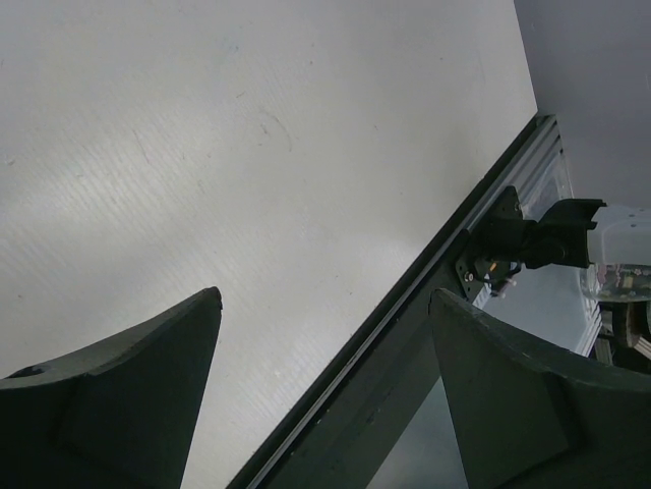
- the point at <81, 323> distance to camera: 0.273 meters
- depth reading for the point at <494, 185>: 0.610 meters
- shallower of the point at <371, 172> and the point at <272, 88>: the point at <272, 88>
- the point at <453, 403> depth from viewpoint: 0.122 meters
